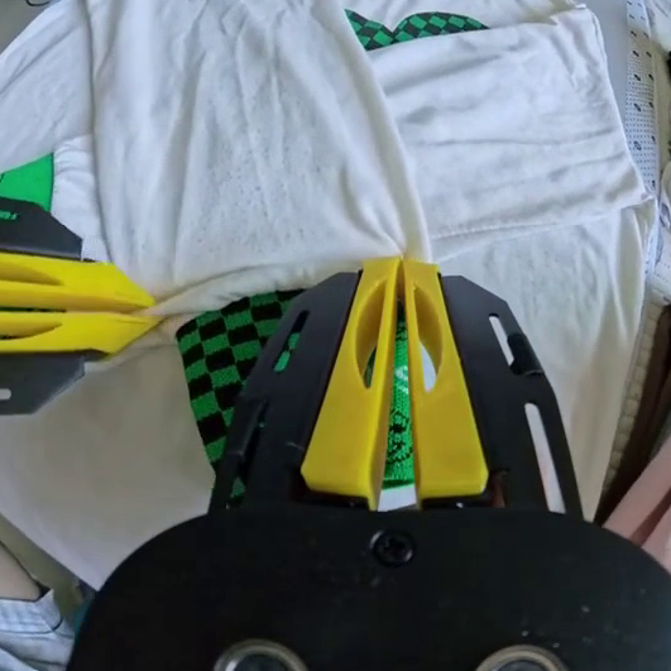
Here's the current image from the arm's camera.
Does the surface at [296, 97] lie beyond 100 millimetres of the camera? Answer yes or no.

yes

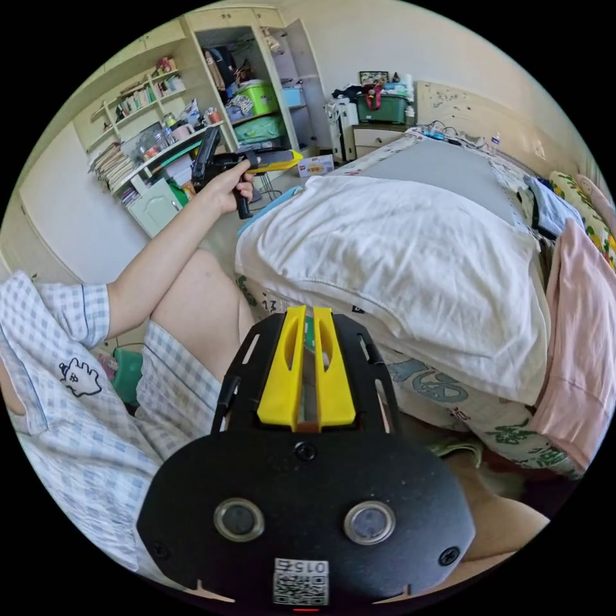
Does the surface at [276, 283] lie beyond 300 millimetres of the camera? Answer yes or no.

yes

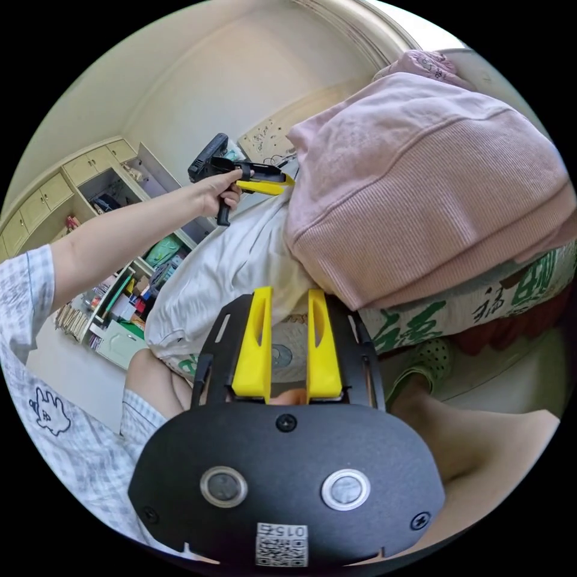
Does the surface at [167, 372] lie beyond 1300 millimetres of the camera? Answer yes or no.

no

